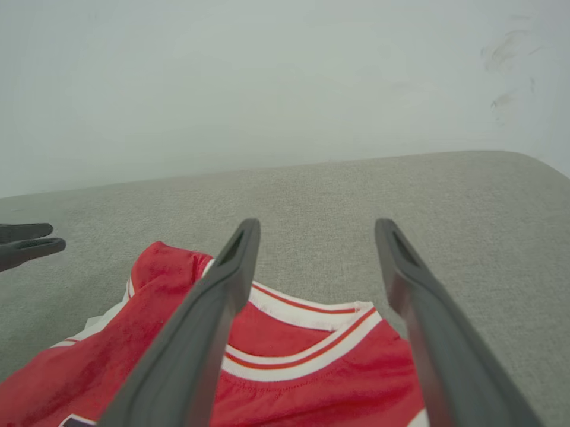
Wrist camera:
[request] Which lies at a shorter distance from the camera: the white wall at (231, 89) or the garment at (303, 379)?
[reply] The garment
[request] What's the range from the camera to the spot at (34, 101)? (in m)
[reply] 0.636 m
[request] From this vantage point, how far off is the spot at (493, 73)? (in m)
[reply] 0.493 m
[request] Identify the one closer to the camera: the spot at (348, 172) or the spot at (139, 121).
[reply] The spot at (348, 172)
